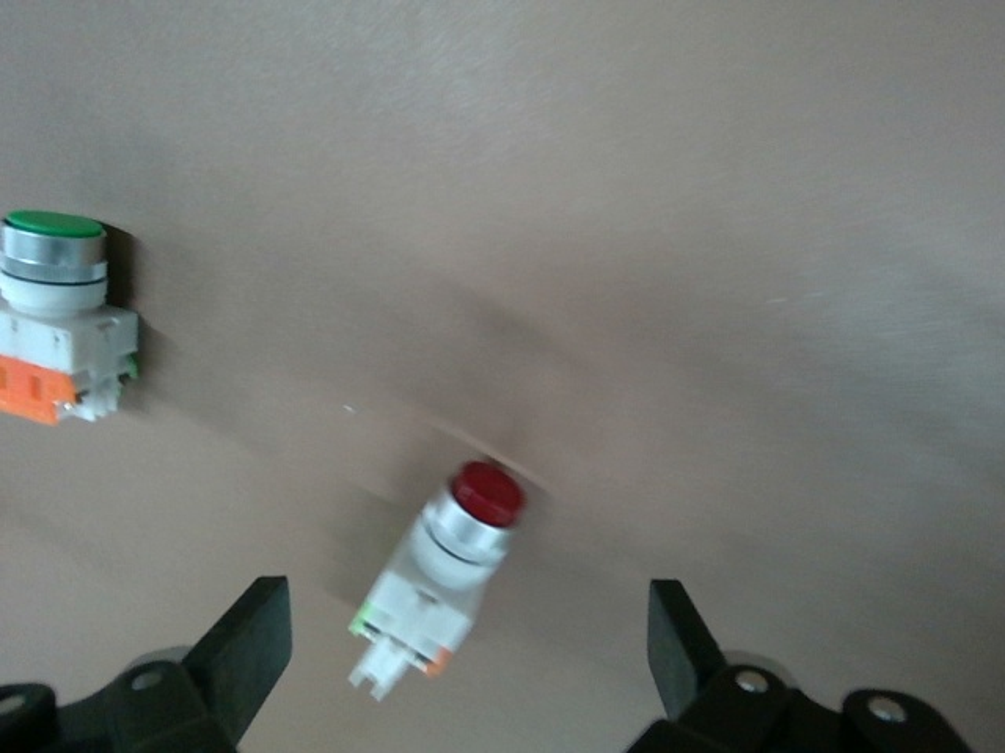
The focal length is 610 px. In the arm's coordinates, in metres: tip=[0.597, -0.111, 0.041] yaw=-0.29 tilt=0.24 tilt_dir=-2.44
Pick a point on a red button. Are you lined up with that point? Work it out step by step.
Red button: pixel (446, 565)
Spot straight below the gripper: (483, 564)
Error right in the picture: about -0.011 m
Error up in the picture: about 0.000 m
Picture right, in the arm's axes = (cos(yaw), sin(yaw)) = (cos(-0.29), sin(-0.29)) = (0.958, -0.286)
Picture up, in the arm's axes = (-sin(yaw), cos(yaw)) = (0.286, 0.958)
Move = error right * picture right + error up * picture up = -0.011 * (0.958, -0.286) + 0.000 * (0.286, 0.958) = (-0.011, 0.003) m
Target = tip + move = (0.597, -0.111) + (-0.011, 0.003) = (0.586, -0.108) m
Distance to move = sqrt((-0.011)^2 + 0.003^2) = 0.011 m
Lined up (within 0.02 m)? 0.011 < 0.02, so yes
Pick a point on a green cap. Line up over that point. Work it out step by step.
Green cap: pixel (55, 225)
Spot straight below the gripper: (483, 564)
Error right in the picture: about -0.131 m
Error up in the picture: about 0.103 m
Picture right, in the arm's axes = (cos(yaw), sin(yaw)) = (cos(-0.29), sin(-0.29)) = (0.958, -0.286)
Picture up, in the arm's axes = (-sin(yaw), cos(yaw)) = (0.286, 0.958)
Move = error right * picture right + error up * picture up = -0.131 * (0.958, -0.286) + 0.103 * (0.286, 0.958) = (-0.096, 0.136) m
Target = tip + move = (0.597, -0.111) + (-0.096, 0.136) = (0.501, 0.025) m
Distance to move = sqrt((-0.096)^2 + 0.136^2) = 0.166 m
Lined up before moving (within 0.02 m)? 0.166 >= 0.02, so no
